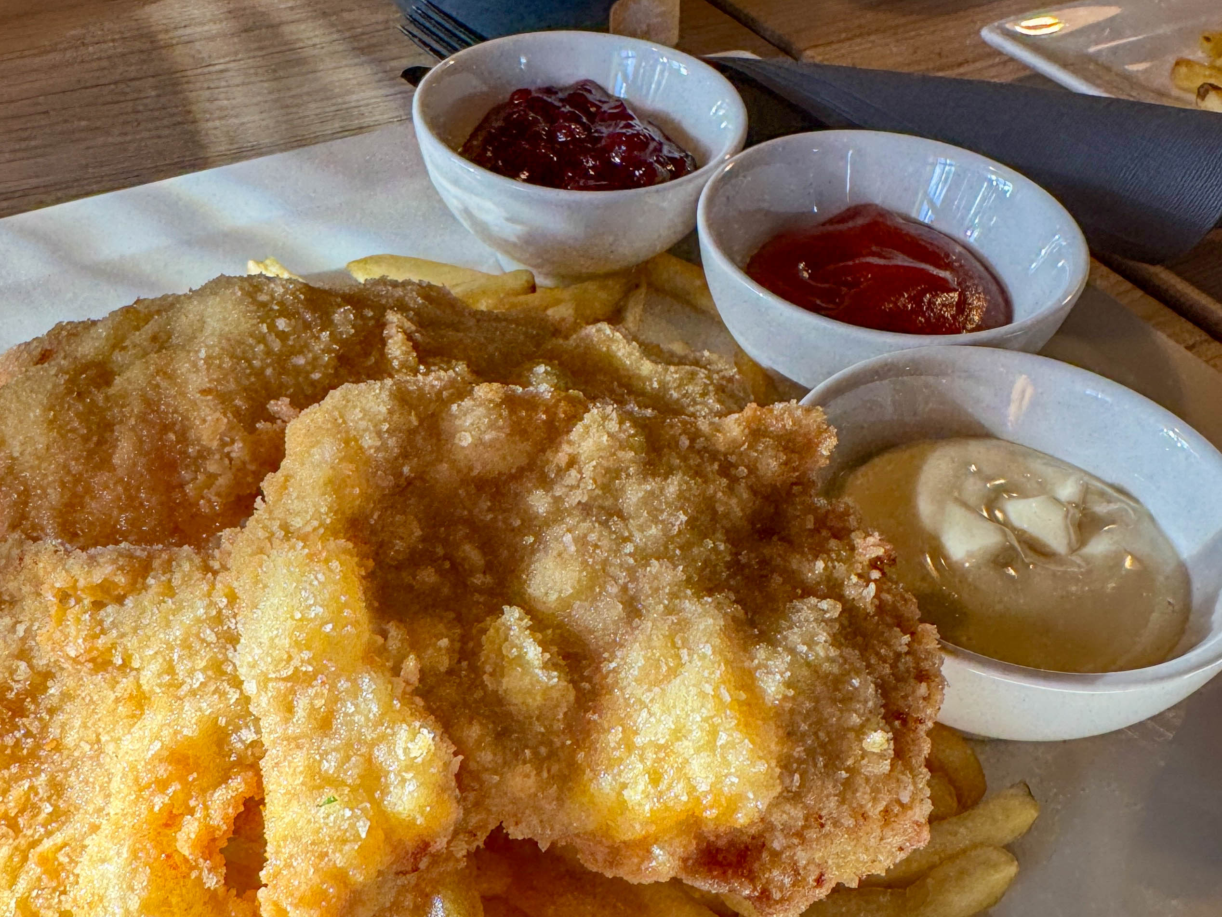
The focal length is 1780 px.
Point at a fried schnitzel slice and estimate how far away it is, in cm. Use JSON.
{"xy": [237, 393], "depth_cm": 34.5}
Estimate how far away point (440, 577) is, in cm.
30.8
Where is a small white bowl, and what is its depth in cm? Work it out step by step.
Pixel: (902, 189)
Edge pixels: (704, 239), (1084, 239)
Span in the image = 1084 − 704 = 380 px
Physical span ≈ 9.3 cm
Depth = focal length × physical span / span in the image = 1780 × 9.3 / 380 = 43.6 cm
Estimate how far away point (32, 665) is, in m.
0.30
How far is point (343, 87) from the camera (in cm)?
52.9
